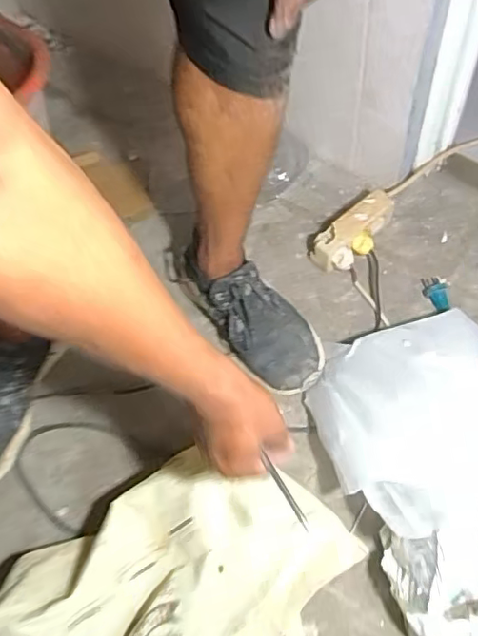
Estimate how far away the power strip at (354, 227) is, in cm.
90.1
